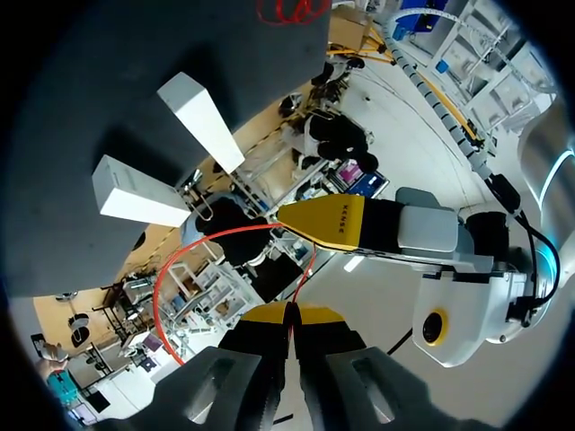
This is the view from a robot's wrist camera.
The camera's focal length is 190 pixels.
The camera sees point (356, 75) at a depth of 1.93m.
The real-world distance between point (182, 170) and point (139, 303) is approximately 2.61m.
Point (139, 303) lies at roughly 1.80m from the camera.
The distance between the camera and point (221, 334) comes out to 4.19m.
The camera is separated from point (444, 189) by 2.25m.
The distance between the camera and point (416, 115) comes out to 1.75m.
In this image, the depth of point (182, 170) is roughly 0.46m.
Seen from the camera, point (437, 178) lies at a depth of 2.24m.
